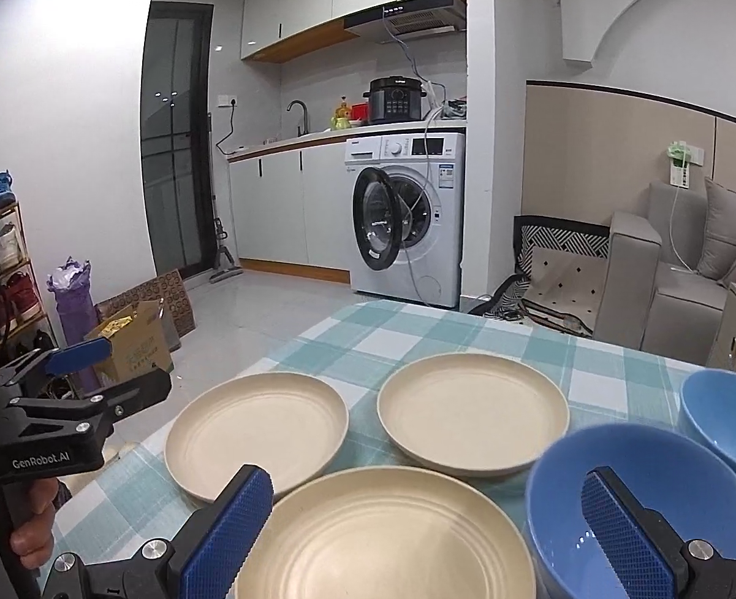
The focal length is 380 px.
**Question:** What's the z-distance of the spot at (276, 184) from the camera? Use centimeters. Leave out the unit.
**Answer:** 235.1

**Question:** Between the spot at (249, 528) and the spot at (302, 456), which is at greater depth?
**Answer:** spot at (302, 456)

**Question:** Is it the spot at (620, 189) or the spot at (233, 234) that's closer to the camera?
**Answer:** spot at (620, 189)

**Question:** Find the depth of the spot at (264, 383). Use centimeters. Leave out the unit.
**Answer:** 43.1

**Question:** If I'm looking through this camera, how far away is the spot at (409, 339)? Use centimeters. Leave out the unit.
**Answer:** 55.5

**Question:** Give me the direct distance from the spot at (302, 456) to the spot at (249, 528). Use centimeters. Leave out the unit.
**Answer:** 26.2

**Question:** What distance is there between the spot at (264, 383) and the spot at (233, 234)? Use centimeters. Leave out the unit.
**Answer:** 257.5

